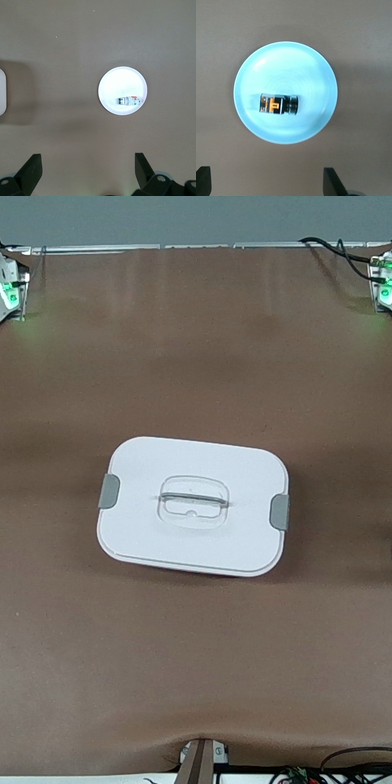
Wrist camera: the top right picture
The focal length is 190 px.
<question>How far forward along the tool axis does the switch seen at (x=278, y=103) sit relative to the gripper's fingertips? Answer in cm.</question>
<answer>Approximately 16.8 cm.</answer>
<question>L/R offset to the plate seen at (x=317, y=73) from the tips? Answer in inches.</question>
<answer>From here, 3.1 in right.</answer>
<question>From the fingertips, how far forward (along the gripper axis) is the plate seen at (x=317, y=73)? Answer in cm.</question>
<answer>Something like 19.2 cm.</answer>
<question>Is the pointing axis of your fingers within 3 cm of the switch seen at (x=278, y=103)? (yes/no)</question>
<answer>No</answer>
